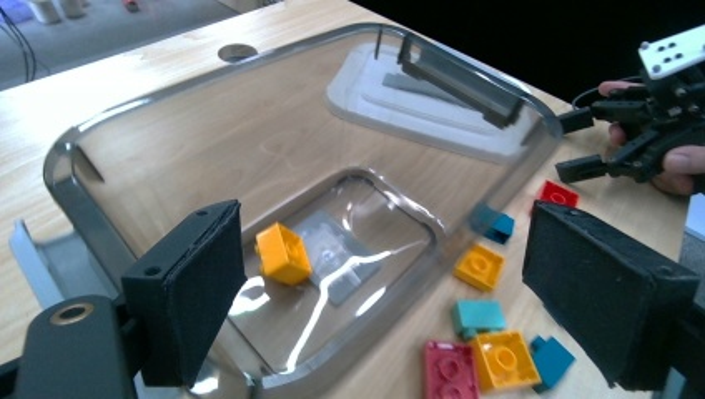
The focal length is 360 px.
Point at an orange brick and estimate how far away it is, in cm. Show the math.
Position in the image: (283, 251)
Edges: (272, 225), (290, 285)
Size in pixels = √((290 − 272)² + (285 − 225)²) = 63 px
Physical size ≈ 4.4 cm
Depth = focal length × physical size / size in pixels = 360 × 4.4 / 63 = 25.1 cm
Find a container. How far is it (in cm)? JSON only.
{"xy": [64, 178], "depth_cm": 14.4}
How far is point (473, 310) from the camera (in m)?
0.251
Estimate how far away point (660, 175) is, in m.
0.363
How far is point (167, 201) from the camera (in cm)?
21.9
